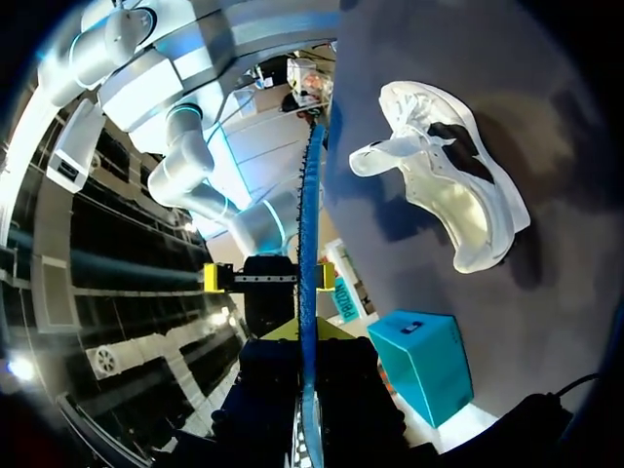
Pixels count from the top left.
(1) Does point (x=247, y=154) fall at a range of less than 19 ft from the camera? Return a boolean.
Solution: True
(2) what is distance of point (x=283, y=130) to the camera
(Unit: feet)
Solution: Approximately 8.4 ft.
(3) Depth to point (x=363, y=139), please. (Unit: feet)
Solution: Approximately 1.5 ft.
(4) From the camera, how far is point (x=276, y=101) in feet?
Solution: Approximately 8.3 ft.
